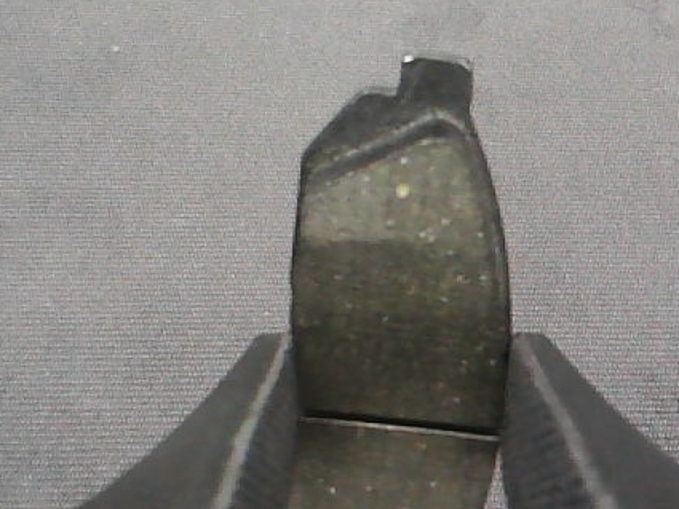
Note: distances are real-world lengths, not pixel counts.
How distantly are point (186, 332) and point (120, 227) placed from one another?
62 millimetres

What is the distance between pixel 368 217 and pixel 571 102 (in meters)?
0.296

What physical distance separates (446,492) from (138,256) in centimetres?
24.0

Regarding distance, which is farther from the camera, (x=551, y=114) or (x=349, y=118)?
(x=551, y=114)

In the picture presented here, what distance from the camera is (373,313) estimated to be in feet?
0.394

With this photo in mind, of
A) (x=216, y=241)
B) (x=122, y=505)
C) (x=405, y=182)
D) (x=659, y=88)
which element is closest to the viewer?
(x=122, y=505)

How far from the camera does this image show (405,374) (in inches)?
4.96

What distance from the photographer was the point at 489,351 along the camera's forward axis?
0.394 ft

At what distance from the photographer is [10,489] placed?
0.981 ft

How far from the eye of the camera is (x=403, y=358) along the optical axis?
0.406 feet

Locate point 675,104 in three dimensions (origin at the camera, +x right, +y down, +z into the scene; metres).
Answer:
(0.168, -0.075, 0.381)

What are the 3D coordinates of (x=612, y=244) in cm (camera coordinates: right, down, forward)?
(12.1, -0.4, 34.2)

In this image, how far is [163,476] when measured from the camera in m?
0.081

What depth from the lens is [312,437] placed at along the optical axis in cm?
13.6

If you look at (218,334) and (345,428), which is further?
(218,334)

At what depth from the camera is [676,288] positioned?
0.332 metres

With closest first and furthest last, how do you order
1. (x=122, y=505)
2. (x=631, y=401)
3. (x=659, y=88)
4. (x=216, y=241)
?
(x=122, y=505)
(x=631, y=401)
(x=216, y=241)
(x=659, y=88)

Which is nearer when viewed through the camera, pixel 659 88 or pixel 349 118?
pixel 349 118

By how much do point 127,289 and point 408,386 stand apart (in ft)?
0.765

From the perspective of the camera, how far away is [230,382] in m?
0.099

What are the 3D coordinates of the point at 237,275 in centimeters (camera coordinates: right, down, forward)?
(-4.3, 0.9, 33.9)

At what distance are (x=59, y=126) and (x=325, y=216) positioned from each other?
298 millimetres
